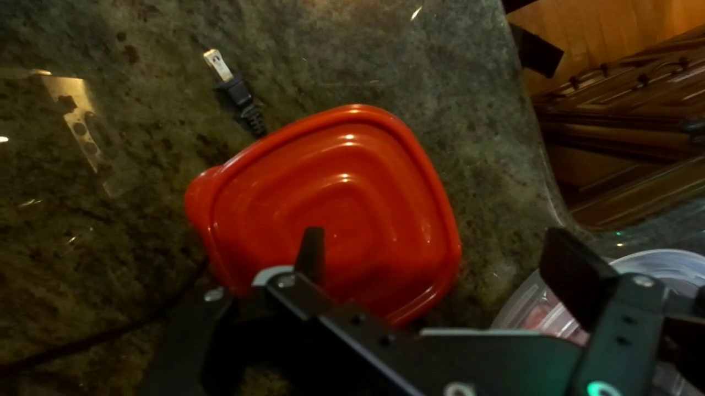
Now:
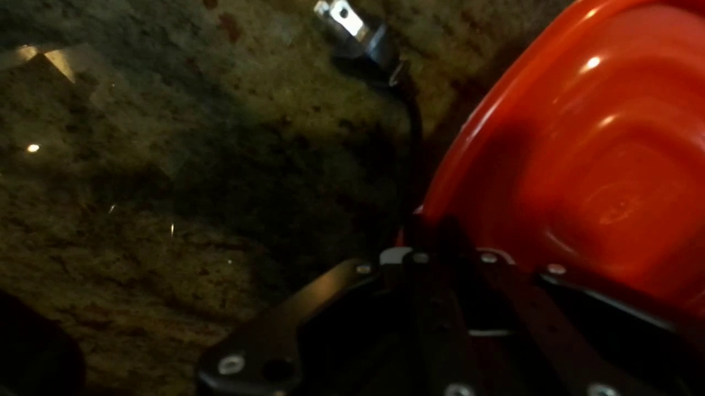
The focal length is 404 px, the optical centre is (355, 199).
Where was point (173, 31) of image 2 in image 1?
[92, 48]
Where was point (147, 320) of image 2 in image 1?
[9, 268]
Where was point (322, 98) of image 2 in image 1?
[186, 115]
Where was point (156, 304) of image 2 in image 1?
[21, 254]
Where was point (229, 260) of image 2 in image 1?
[91, 228]
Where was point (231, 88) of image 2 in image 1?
[122, 94]
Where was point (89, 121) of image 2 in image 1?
[17, 94]
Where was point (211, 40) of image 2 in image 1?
[116, 59]
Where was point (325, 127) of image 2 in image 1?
[186, 137]
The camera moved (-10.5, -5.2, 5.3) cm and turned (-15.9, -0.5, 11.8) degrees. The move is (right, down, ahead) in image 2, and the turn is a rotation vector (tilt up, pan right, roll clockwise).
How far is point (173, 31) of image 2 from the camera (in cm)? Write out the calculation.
Same point in image 1: (92, 48)
Lens distortion: small
Corrected for the turn = (92, 48) rotated by (15.9, 0.5, -11.8) degrees = (20, -27)
Disparity in x = 20 - 173 = -153 px
Pixels from centre = 20 - 355 = -335 px
Depth = (focal length * move right - pixels from centre * move ahead) / disparity = (404 * (-10.5) - (-335) * 5.3) / (-153) = (-4242 - (-1775.5)) / (-153) = -2466.5 / (-153) = 16.1 cm
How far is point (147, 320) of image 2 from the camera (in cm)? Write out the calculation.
Same point in image 1: (9, 268)
Lens distortion: small
Corrected for the turn = (9, 268) rotated by (15.9, 0.5, -11.8) degrees = (35, 222)
Disparity in x = 35 - 147 = -112 px
Pixels from centre = 35 - 355 = -320 px
Depth = (focal length * move right - pixels from centre * move ahead) / disparity = (404 * (-10.5) - (-320) * 5.3) / (-112) = (-4242 - (-1696)) / (-112) = -2546 / (-112) = 22.7 cm
